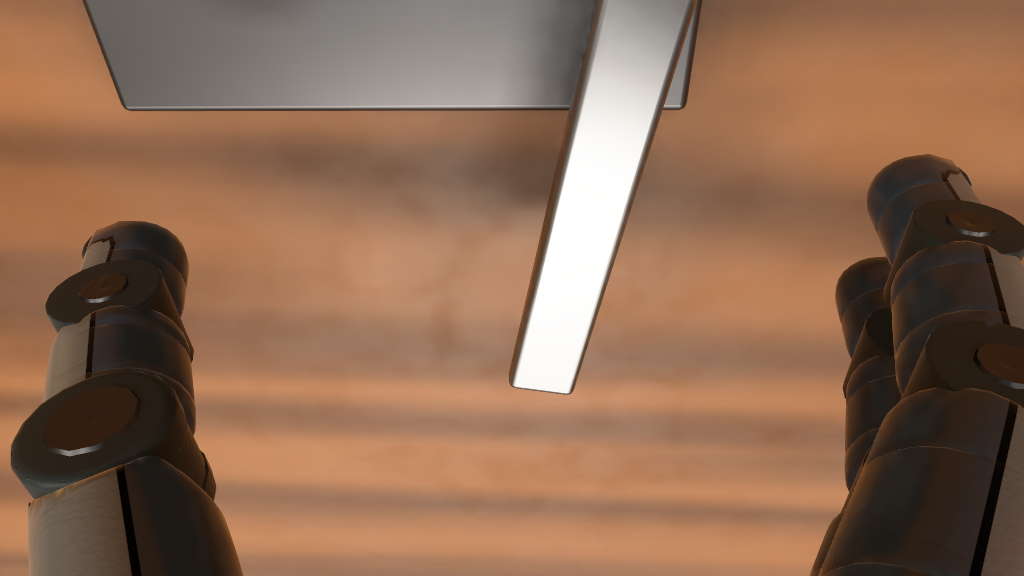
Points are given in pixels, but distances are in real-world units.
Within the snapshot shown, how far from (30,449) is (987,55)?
19.6 cm

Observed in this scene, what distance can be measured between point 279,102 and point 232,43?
1.5 cm

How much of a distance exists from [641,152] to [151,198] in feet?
0.447

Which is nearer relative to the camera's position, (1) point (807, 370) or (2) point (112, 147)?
(2) point (112, 147)

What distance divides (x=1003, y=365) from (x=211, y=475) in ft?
0.298

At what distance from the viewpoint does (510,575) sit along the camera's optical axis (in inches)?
11.89

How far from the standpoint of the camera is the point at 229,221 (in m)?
0.192

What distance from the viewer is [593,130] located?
12.3cm

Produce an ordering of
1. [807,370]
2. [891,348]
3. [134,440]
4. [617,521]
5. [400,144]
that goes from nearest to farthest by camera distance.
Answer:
[134,440]
[891,348]
[400,144]
[807,370]
[617,521]

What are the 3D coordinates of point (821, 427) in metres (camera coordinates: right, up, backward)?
(0.107, -0.048, -0.239)

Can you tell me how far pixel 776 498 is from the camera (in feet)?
0.866

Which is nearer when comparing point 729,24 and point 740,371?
point 729,24

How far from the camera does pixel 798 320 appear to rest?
209 mm

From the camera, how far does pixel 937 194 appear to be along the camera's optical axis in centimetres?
9.6

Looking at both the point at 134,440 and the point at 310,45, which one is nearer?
the point at 134,440

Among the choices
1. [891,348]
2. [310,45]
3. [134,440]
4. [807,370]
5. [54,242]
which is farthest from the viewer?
[807,370]

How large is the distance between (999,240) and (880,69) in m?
0.091

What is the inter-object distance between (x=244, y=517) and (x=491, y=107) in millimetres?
209

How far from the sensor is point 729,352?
0.218 m

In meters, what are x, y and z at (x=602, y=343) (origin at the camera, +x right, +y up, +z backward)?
(0.028, -0.017, -0.217)

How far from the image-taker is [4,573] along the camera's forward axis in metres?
0.310

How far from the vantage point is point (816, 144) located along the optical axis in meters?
0.174

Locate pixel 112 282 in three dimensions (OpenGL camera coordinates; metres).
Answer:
(-0.058, 0.001, -0.100)
